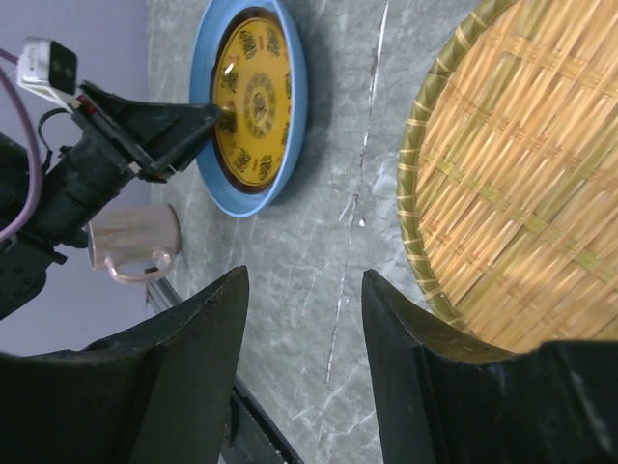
camera-to-woven straw plate at x=522, y=193 distance: 15.7 centimetres
depth reading for the spot at x=345, y=189: 27.1 centimetres
direct distance the woven straw plate at x=522, y=193–the spot at x=118, y=250: 51.1 centimetres
